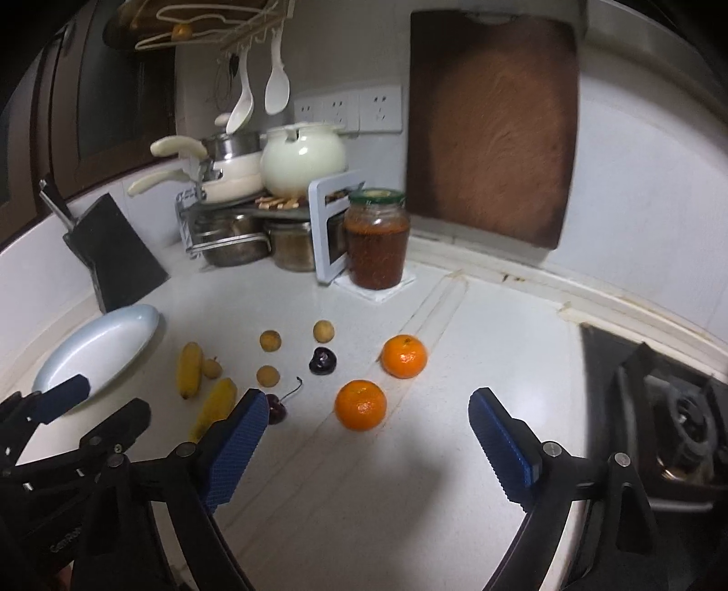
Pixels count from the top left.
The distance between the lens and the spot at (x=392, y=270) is 0.43 m.
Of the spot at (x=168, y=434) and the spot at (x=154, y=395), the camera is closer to the spot at (x=168, y=434).
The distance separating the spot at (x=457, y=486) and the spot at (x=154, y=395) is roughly 0.35 m.
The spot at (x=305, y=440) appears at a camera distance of 0.24 m.
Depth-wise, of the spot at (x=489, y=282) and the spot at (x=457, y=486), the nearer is the spot at (x=457, y=486).
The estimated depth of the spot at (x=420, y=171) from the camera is 0.42 m.
